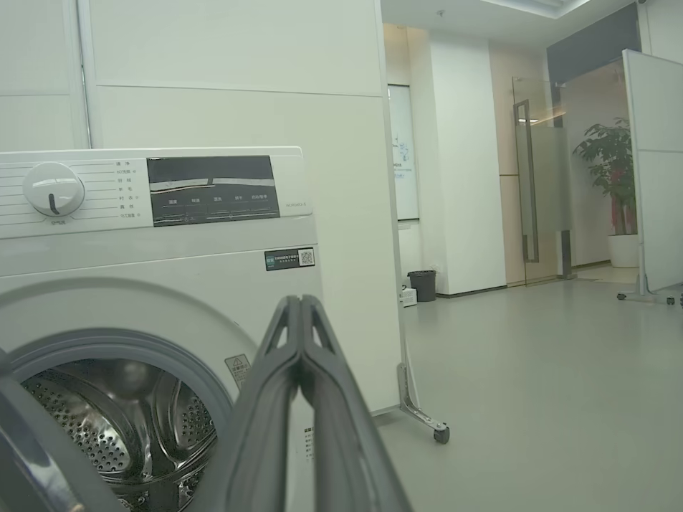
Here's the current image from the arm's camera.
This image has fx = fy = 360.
**Question:** is the dial thinner than 2 centimeters across
(yes/no)
**Answer:** no

**Question:** Estimate the distance between the camera and the dial.
**Answer:** I'd say 31.6 centimeters.

**Question:** how far away is the QR sticker from the camera in this shot
**Answer:** I'd say 40.6 centimeters.

